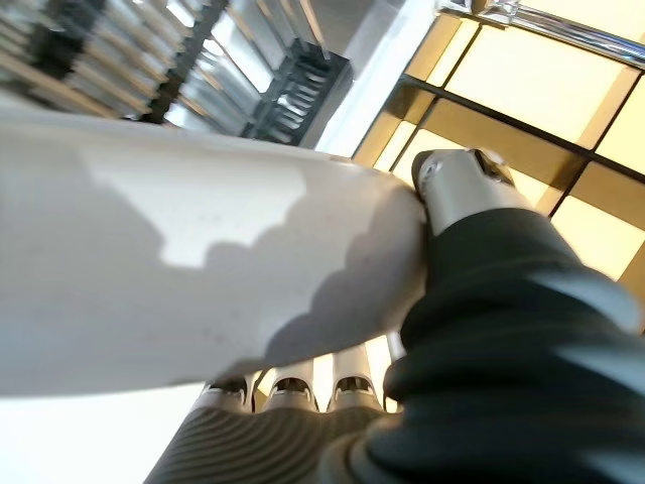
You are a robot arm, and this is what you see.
how far away is point (267, 129) from the camera in this shot
I need it in metres. Answer in a sentence.
=> Its depth is about 0.379 metres.
What is the depth value of point (402, 161), in metres? Tell me briefly.
=> Around 0.501 metres.
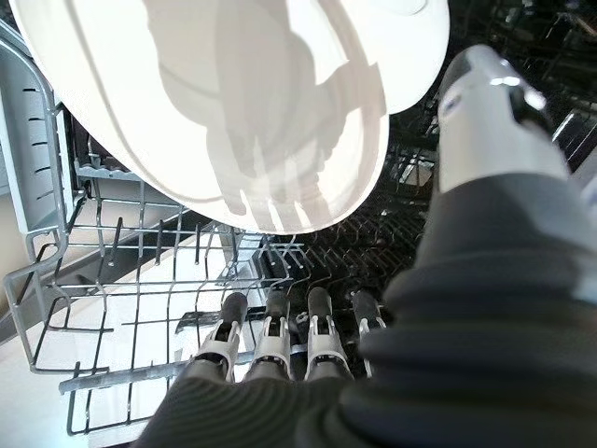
how far away is point (46, 232) from the camera in this shot
I need it in metres. Answer in a sentence.
=> Its depth is about 0.253 metres.
